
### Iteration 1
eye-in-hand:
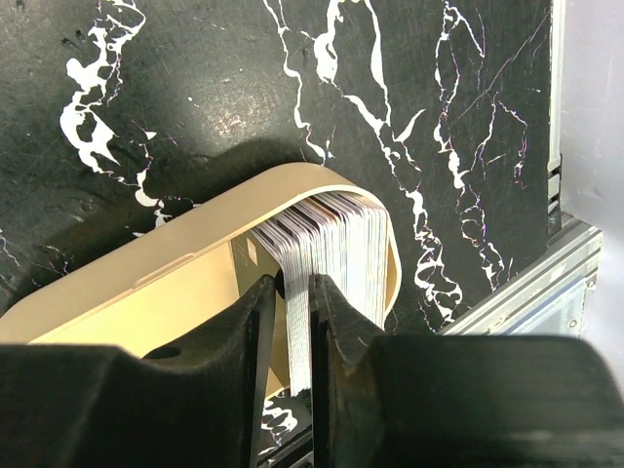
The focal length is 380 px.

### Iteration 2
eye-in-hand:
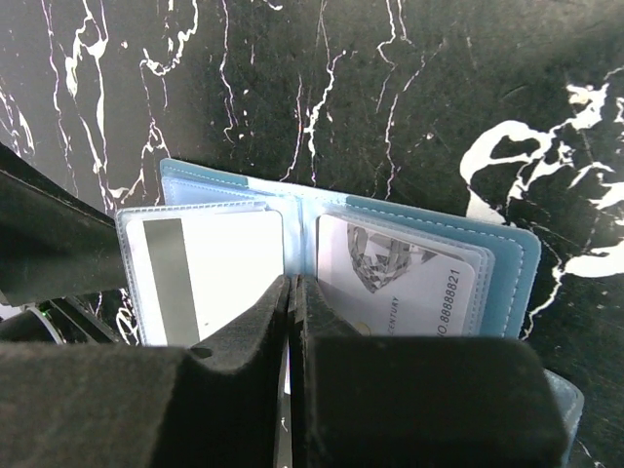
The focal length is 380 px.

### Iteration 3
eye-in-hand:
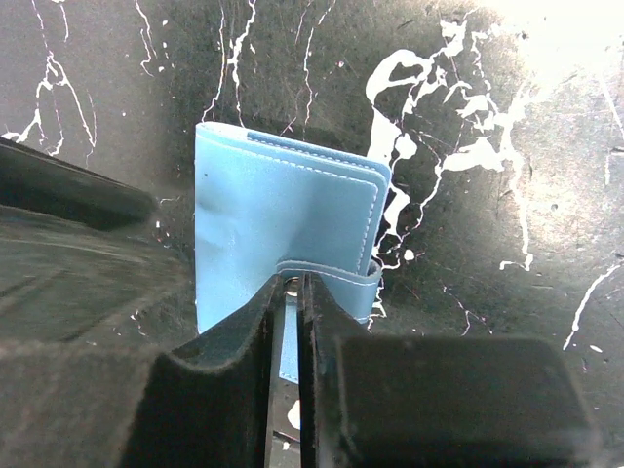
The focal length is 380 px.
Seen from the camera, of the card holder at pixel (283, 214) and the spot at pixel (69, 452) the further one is the card holder at pixel (283, 214).
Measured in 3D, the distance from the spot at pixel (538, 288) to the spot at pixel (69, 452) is 15.4 cm.
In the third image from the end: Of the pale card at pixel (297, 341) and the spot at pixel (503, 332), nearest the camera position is the pale card at pixel (297, 341).
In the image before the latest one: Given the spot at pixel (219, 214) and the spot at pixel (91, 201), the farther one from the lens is the spot at pixel (91, 201).
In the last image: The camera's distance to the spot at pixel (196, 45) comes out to 14.2 cm.
